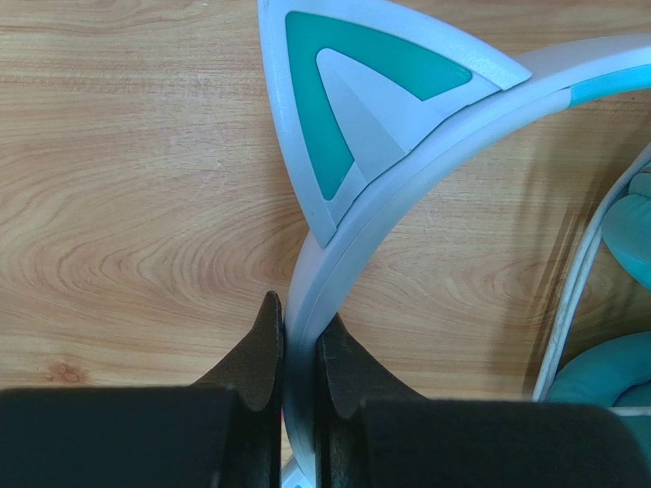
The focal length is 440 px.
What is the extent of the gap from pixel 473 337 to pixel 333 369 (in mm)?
108

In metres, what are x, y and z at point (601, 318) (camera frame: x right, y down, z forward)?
(0.107, 0.029, 0.175)

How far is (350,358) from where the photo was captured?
92mm

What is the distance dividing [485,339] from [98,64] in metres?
0.168

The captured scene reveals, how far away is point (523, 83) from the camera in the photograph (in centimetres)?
8.6

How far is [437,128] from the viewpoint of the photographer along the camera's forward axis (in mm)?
88

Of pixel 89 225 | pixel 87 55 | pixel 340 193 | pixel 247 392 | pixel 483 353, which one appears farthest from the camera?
pixel 483 353

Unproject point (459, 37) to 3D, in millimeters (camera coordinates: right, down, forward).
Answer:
(25, -38, 82)

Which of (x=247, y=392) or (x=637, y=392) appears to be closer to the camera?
(x=247, y=392)

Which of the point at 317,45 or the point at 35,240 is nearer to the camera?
the point at 317,45

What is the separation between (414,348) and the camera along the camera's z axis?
6.96 inches

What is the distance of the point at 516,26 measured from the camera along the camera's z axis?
13.1 cm

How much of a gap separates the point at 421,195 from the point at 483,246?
3.05 inches

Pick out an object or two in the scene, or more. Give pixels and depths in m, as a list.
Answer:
- pale headband (437, 122): 0.087 m
- cat ear (355, 91): 0.086 m

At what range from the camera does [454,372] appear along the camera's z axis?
0.183 m

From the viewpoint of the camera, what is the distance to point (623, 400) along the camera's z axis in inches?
6.09

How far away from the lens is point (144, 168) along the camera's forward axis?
0.143 meters

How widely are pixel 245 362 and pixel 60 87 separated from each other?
0.107m
